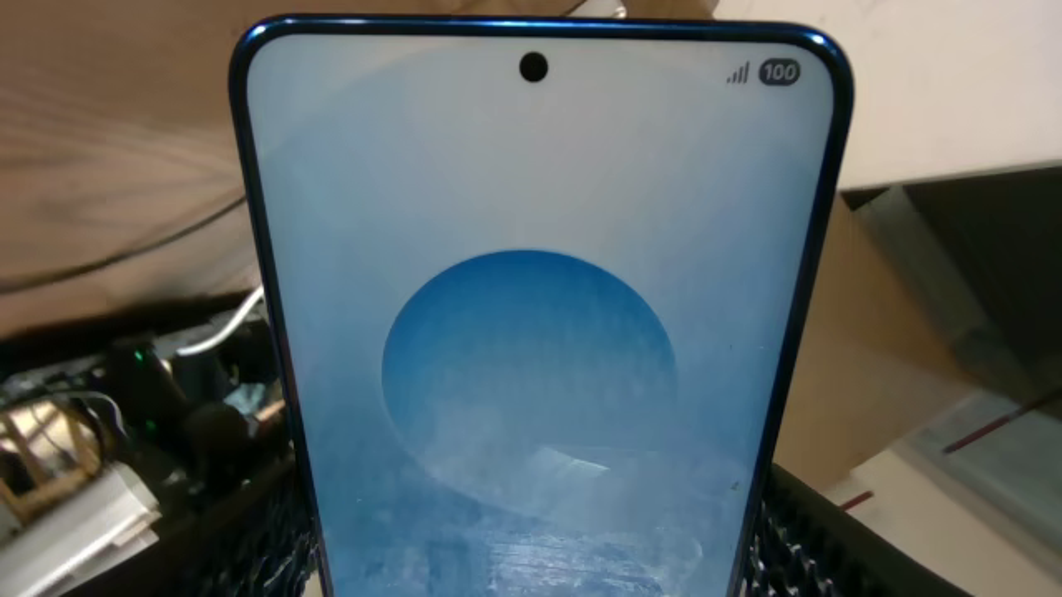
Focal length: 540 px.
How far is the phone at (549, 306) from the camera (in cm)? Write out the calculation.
Physical size ≈ 7.6 cm
Endpoints: (269, 306), (807, 306)
Size in pixels = 807 − 269 = 538 px
Distance from the camera = focal length × physical size ÷ size in pixels = 540 × 7.6 ÷ 538 = 7.6 cm
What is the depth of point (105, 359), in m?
0.460
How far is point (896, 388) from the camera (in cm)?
88.7
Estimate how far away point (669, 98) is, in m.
0.065
